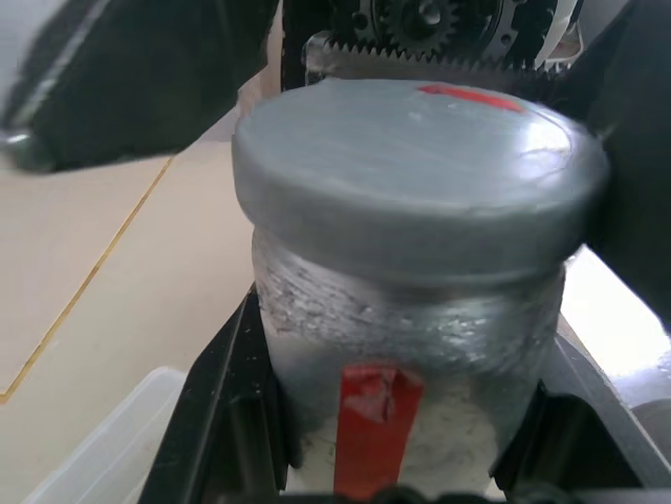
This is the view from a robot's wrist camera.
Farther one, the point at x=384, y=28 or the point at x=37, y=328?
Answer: Farther: the point at x=37, y=328
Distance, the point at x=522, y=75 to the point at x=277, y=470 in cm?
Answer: Approximately 8.5 centimetres.
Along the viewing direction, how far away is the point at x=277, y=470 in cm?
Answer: About 6.6 centimetres.
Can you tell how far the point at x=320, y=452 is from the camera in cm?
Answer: I'd estimate 6.3 centimetres.
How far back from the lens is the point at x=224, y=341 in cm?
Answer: 6.8 centimetres, roughly.
